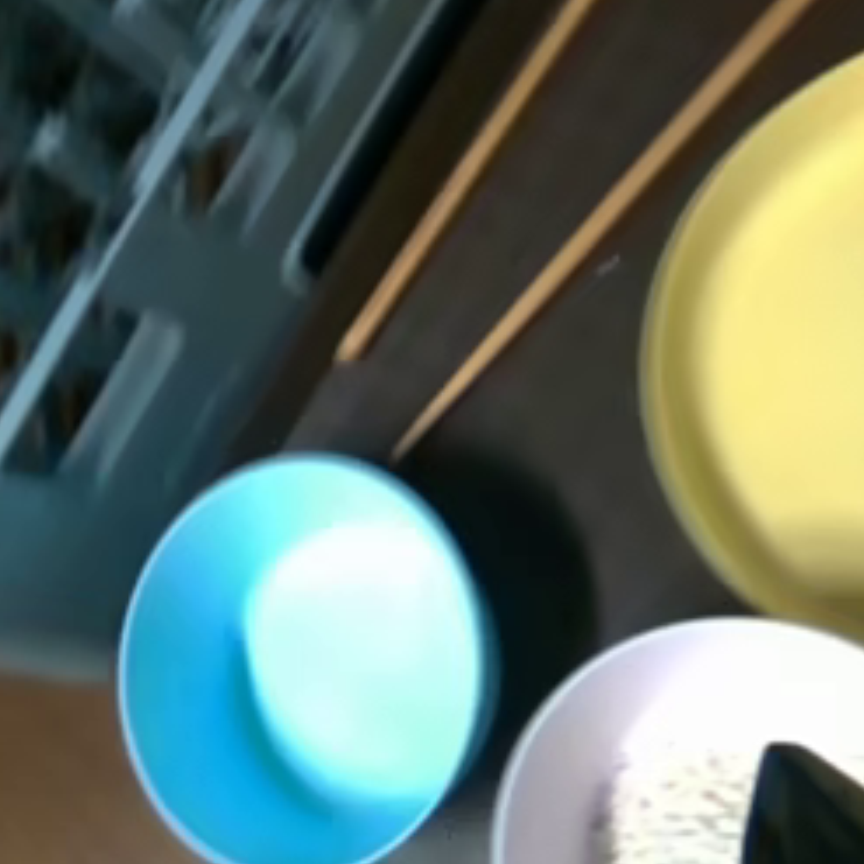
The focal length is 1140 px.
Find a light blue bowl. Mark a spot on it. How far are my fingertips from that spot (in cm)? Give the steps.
Where the fingertips would meet: at (320, 841), depth ≈ 9.5 cm
Light blue bowl: at (306, 627), depth ≈ 37.8 cm
Ahead = object depth - fingertip depth = 37.8 - 9.5 = 28.3 cm
Right of the fingertips ≈ -0.5 cm
Down from the fingertips ≈ 3.3 cm
Distance = sqrt(ahead^2 + right^2 + down^2) = sqrt(28.3^2 + (-0.5)^2 + 3.3^2) = 28.5 cm
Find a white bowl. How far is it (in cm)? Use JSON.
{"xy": [764, 680], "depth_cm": 27.7}
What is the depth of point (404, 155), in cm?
39.9
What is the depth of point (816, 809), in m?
0.079
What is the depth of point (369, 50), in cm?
36.8
